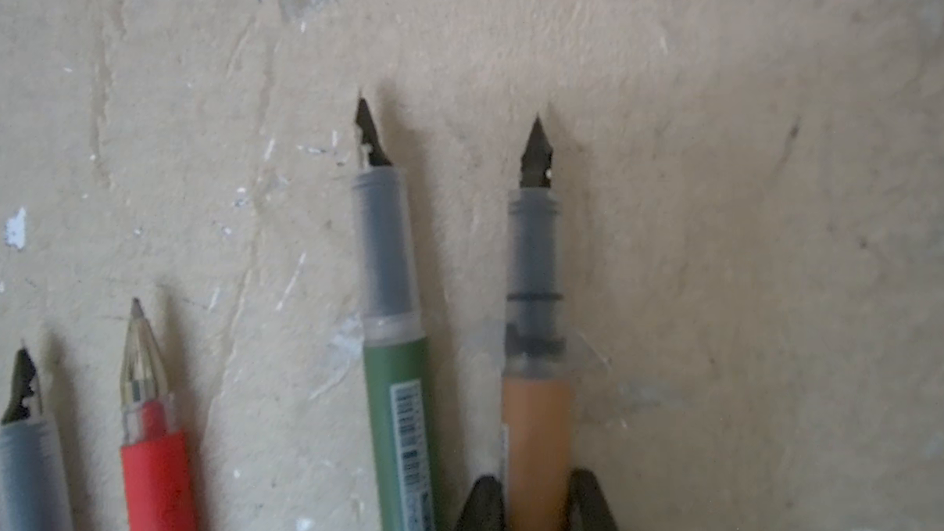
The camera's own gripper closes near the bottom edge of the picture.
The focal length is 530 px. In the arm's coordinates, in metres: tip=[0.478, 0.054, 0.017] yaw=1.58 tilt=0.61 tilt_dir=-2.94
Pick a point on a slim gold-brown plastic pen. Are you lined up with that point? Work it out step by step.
Slim gold-brown plastic pen: pixel (536, 422)
Spot straight below the gripper: (532, 507)
Offset right in the picture ≈ 0.002 m
Offset up in the picture ≈ 0.018 m
Picture right, in the arm's axes = (cos(yaw), sin(yaw)) = (cos(1.58), sin(1.58)) = (-0.009, 1.000)
Picture up, in the arm's axes = (-sin(yaw), cos(yaw)) = (-1.000, -0.009)
Move = offset right × picture right + offset up × picture up = 0.002 × (-0.009, 1.000) + 0.018 × (-1.000, -0.009) = (-0.018, 0.002) m
Target = tip + move = (0.478, 0.054) + (-0.018, 0.002) = (0.460, 0.056) m
Length of the move = √((-0.018)² + 0.002²) = 0.018 m
Lined up (within 0.02 m)? 0.018 < 0.02, so yes
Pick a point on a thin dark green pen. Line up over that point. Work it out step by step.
Thin dark green pen: pixel (399, 428)
Spot straight below the gripper: (532, 507)
Offset right in the picture ≈ -0.023 m
Offset up in the picture ≈ 0.013 m
Picture right, in the arm's axes = (cos(yaw), sin(yaw)) = (cos(1.58), sin(1.58)) = (-0.009, 1.000)
Picture up, in the arm's axes = (-sin(yaw), cos(yaw)) = (-1.000, -0.009)
Move = offset right × picture right + offset up × picture up = -0.023 × (-0.009, 1.000) + 0.013 × (-1.000, -0.009) = (-0.013, -0.023) m
Target = tip + move = (0.478, 0.054) + (-0.013, -0.023) = (0.465, 0.031) m
Length of the move = √((-0.013)² + (-0.023)²) = 0.026 m
Lined up already (within 0.02 m)? 0.026 ≥ 0.02, so no
